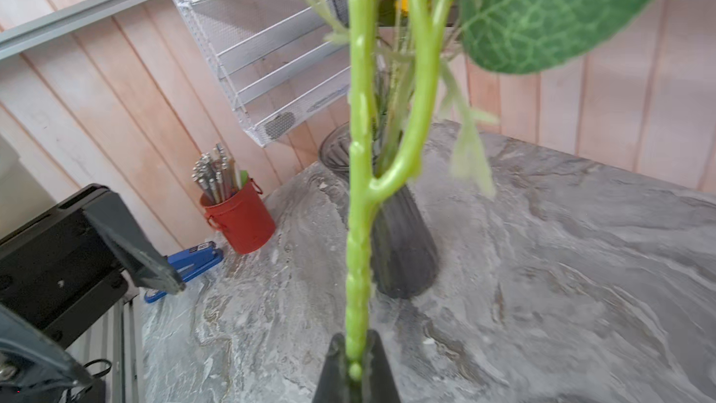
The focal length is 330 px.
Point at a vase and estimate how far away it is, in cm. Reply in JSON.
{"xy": [403, 257], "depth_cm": 40.6}
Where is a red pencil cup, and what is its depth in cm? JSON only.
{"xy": [237, 216], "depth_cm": 58.0}
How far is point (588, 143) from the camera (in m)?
0.516
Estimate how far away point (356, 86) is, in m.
0.069
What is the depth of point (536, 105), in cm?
56.3
